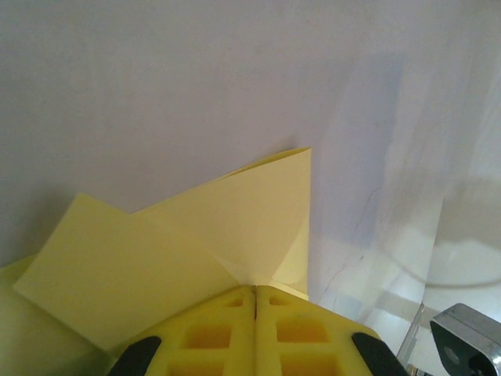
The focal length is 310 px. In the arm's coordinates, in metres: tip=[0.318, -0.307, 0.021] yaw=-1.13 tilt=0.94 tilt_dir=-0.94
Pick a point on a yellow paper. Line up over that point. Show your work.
Yellow paper: pixel (112, 273)
Where the gripper would land: (242, 295)
Gap right in the picture ≈ -0.039 m
Gap up in the picture ≈ 0.028 m
Picture right, in the arm's axes = (cos(yaw), sin(yaw)) = (cos(-1.13), sin(-1.13)) = (0.427, -0.904)
Picture up, in the arm's axes = (-sin(yaw), cos(yaw)) = (0.904, 0.427)
Move = gap right * picture right + gap up * picture up = -0.039 * (0.427, -0.904) + 0.028 * (0.904, 0.427) = (0.009, 0.047) m
Target = tip + move = (0.318, -0.307) + (0.009, 0.047) = (0.327, -0.260) m
Distance to move = sqrt(0.009^2 + 0.047^2) = 0.048 m
Lined up to begin with (within 0.02 m)? 0.048 >= 0.02, so no
